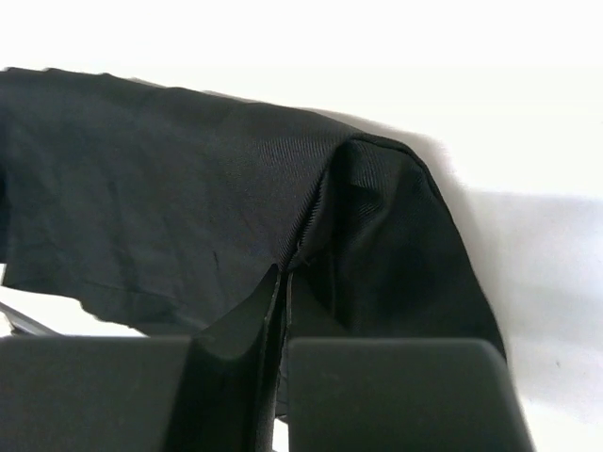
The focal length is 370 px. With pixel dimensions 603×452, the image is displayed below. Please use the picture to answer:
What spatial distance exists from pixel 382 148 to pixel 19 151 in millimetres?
283

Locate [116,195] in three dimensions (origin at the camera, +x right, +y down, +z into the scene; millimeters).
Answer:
(-123, -24, 244)

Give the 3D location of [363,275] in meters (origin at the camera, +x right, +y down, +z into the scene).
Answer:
(0.026, 0.019, 0.157)

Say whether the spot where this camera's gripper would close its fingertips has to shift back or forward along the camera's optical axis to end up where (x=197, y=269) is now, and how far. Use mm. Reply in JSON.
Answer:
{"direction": "forward", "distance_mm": 83}

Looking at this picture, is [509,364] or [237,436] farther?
[509,364]

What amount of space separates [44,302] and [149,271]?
12.68 inches

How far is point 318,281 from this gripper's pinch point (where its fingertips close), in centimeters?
1.6

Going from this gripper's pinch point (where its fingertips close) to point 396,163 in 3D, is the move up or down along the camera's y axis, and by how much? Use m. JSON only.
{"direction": "up", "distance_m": 0.041}

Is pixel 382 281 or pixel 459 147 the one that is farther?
pixel 382 281

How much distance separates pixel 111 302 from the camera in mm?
307

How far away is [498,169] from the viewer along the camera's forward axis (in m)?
0.134

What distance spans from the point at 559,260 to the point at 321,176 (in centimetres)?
9.5

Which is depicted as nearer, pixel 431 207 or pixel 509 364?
pixel 431 207

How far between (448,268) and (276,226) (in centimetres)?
7.5

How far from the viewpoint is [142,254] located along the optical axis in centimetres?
26.1

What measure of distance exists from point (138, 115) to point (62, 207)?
150mm

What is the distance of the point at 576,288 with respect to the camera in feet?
0.458

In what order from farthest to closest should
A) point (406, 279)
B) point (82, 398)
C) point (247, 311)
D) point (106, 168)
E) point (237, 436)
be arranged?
point (106, 168) → point (406, 279) → point (247, 311) → point (237, 436) → point (82, 398)

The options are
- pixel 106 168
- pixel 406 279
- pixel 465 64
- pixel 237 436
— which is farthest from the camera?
pixel 106 168

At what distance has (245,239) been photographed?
189mm

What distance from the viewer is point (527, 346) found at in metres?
0.161

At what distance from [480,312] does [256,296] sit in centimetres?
10.4

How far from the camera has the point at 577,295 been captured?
5.54 inches

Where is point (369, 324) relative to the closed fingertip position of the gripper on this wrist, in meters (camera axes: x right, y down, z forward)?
(0.037, 0.026, 0.018)

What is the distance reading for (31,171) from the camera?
0.285 metres

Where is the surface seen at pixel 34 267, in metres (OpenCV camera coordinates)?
(-0.252, 0.034, 0.344)

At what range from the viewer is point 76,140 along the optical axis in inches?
9.06
